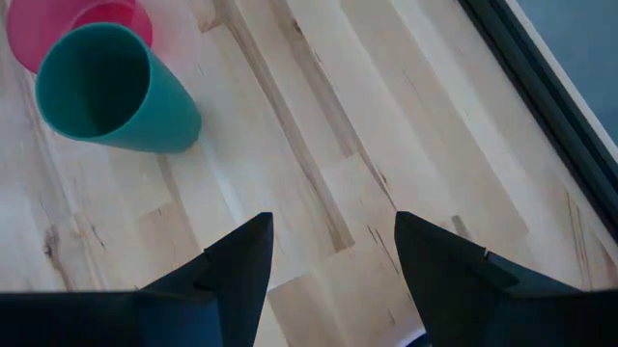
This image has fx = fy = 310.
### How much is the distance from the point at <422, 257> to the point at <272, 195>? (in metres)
0.202 metres

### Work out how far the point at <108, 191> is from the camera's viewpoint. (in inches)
11.5 inches

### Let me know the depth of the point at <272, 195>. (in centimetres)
27.9 centimetres

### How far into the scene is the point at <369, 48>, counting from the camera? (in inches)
11.5 inches

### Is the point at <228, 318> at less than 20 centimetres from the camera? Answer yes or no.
yes

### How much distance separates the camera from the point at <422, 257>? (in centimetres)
8.7 centimetres

